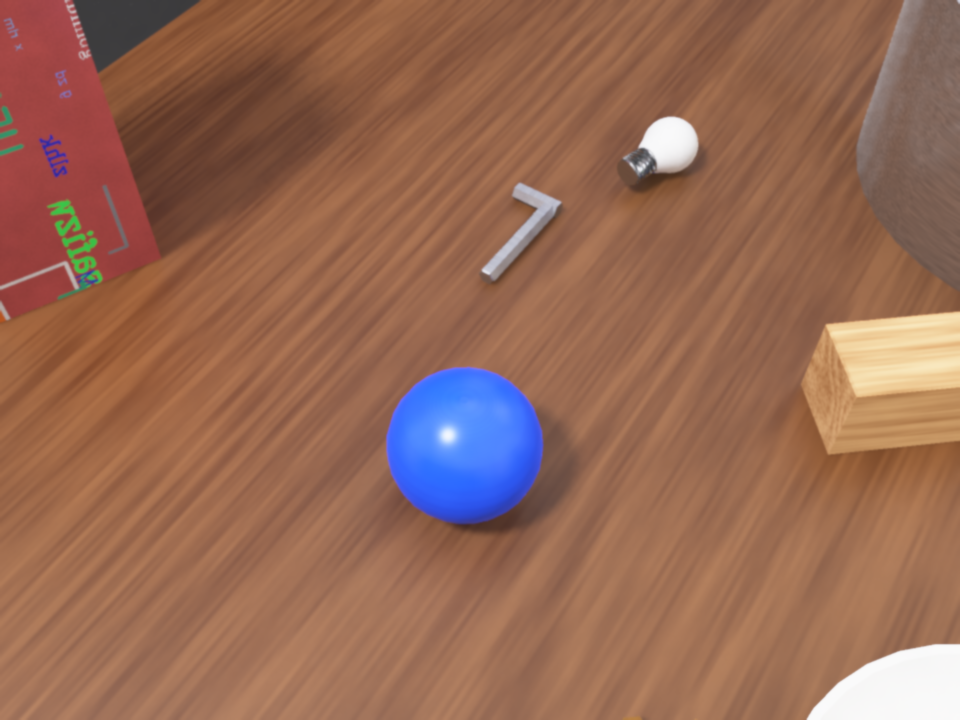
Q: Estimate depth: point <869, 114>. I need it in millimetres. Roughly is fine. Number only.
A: 503
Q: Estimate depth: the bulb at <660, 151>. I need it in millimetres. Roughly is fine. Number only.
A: 492
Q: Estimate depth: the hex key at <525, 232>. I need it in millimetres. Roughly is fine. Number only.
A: 476
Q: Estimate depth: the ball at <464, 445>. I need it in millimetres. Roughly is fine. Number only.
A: 352
